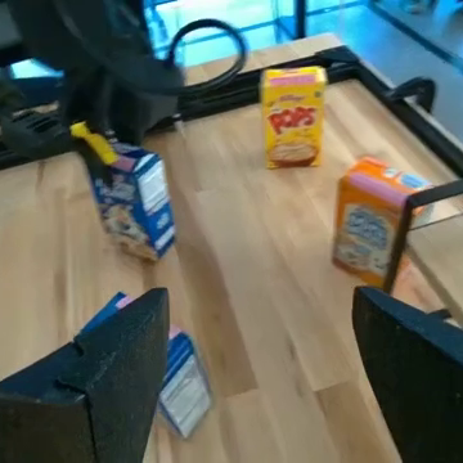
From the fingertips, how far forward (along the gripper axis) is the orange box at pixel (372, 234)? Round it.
In the gripper's forward direction, the gap from the tips to the orange box at pixel (372, 234) measures 0.26 m.
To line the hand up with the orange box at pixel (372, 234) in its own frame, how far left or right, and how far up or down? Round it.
To center the orange box at pixel (372, 234) on the tool axis, the gripper moves 0.12 m to the right and 0.08 m down.
